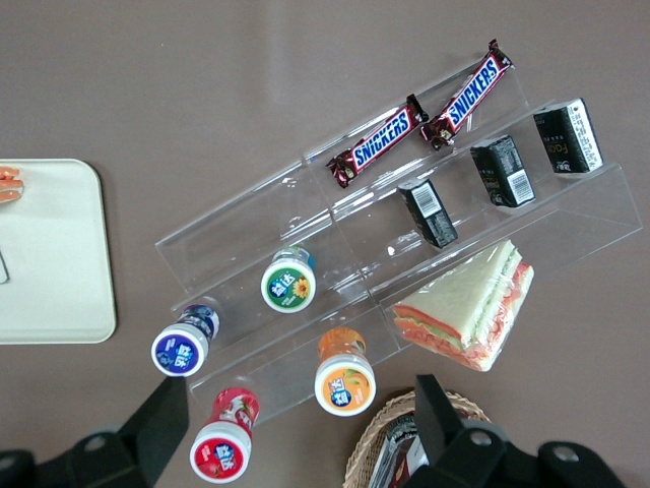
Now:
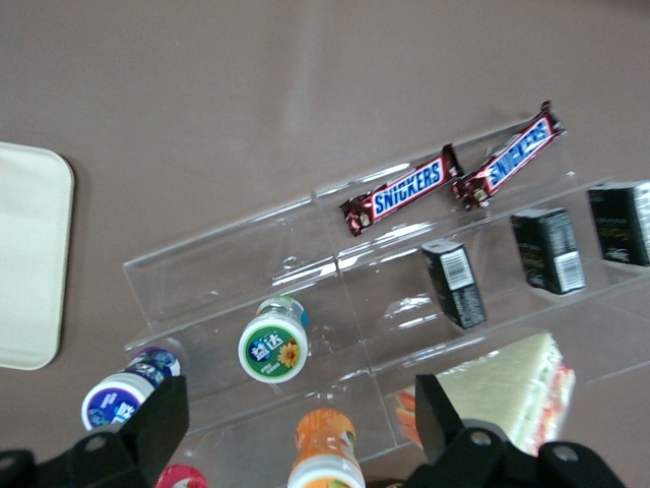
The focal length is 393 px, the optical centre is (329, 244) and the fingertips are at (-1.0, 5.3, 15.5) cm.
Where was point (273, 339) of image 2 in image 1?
[286, 278]
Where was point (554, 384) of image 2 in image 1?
[513, 278]
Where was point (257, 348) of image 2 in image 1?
[275, 286]
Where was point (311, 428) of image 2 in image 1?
[328, 342]
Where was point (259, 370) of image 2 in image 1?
[280, 304]
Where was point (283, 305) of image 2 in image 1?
[292, 253]
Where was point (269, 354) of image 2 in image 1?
[286, 290]
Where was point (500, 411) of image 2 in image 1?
[466, 300]
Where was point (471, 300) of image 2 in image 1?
[442, 223]
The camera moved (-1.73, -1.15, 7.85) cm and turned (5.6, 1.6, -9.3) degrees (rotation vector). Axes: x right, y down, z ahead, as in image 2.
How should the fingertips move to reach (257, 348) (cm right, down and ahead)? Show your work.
Same point in image 1: (275, 286)
Lens distortion: small
Without the rotation = (275, 286) rotated by (-5.6, -1.6, 9.3) degrees = (254, 315)
Shift in y = 315 - 348 = -33 px
Pixels from centre = 315 - 244 = 71 px
Depth = (focal length × move down - pixels from centre × move ahead) / shift = (393 × (-1.15) - 71 × 7.85) / (-33) = (-451.95 - 557.35) / (-33) = -1009.3 / (-33) = 30.6 cm
Right of the camera = (x - centre x) × depth / focal length = (257 - 329) × 30.6 / 393 = -5.6 cm
Down from the camera = (y - centre y) × depth / focal length = (348 - 244) × 30.6 / 393 = 8.1 cm
Offset = (right, down, depth) - fingertips = (-5.6, 8.1, 30.6) - (-1.0, 5.3, 15.5) = (-4.6, 2.8, 15.1) cm
Would the fingertips close on that exact spot? no
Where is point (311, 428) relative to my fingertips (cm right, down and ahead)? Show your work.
Same point in image 1: (328, 342)
Lens distortion: small
Without the rotation = (328, 342) rotated by (-5.6, -1.6, 9.3) degrees = (297, 381)
Shift in y = 381 - 428 = -47 px
Pixels from centre = 381 - 244 = 137 px
Depth = (focal length × move down - pixels from centre × move ahead) / shift = (393 × (-1.15) - 137 × 7.85) / (-47) = (-451.95 - 1075.45) / (-47) = -1527.4 / (-47) = 32.5 cm
Right of the camera = (x - centre x) × depth / focal length = (311 - 329) × 32.5 / 393 = -1.5 cm
Down from the camera = (y - centre y) × depth / focal length = (428 - 244) × 32.5 / 393 = 15.2 cm
Offset = (right, down, depth) - fingertips = (-1.5, 15.2, 32.5) - (-1.0, 5.3, 15.5) = (-0.5, 9.9, 17.0) cm
Would the fingertips close on that exact spot? no
